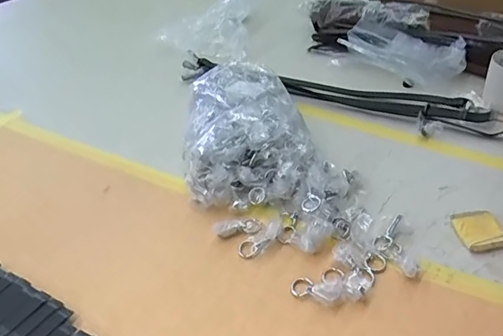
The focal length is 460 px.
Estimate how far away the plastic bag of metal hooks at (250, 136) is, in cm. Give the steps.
Edge pixels: (244, 63), (244, 209)
Actual span ≈ 19.5 cm
Span in pixels = 209 − 63 = 146 px
Distance = focal length × actual span ÷ span in pixels = 460 × 19.5 ÷ 146 = 61.4 cm
